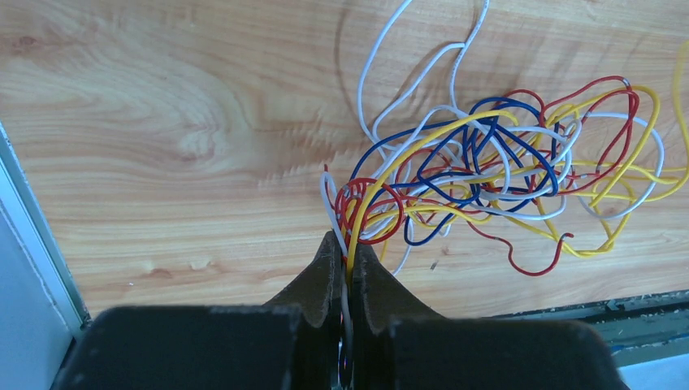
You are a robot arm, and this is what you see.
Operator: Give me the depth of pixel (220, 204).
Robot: About 17.5 cm from the camera.
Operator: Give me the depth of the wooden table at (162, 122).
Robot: About 14.4 cm from the camera.
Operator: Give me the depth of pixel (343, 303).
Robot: About 8.0 cm from the camera.
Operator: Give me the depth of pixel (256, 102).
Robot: About 14.9 cm from the camera.
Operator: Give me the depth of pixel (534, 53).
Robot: About 16.5 cm from the camera.
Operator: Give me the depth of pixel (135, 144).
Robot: About 14.7 cm from the camera.
